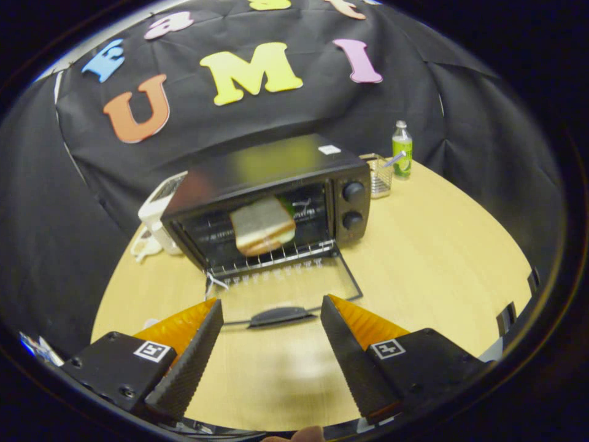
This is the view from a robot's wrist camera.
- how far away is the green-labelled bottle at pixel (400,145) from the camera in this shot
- 51.9 centimetres
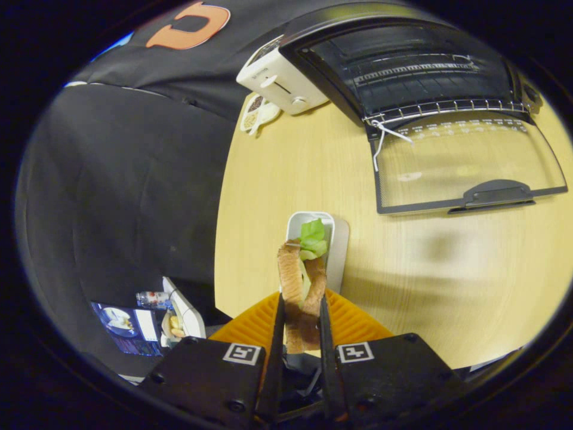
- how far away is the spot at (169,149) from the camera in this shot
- 74.9 centimetres
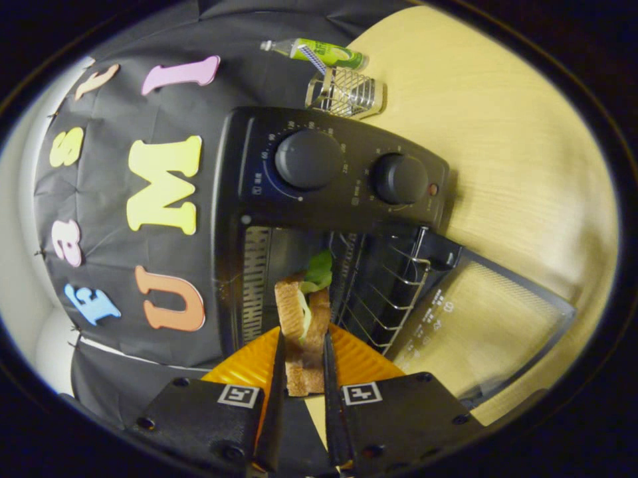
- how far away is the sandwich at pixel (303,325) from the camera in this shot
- 11.9 centimetres
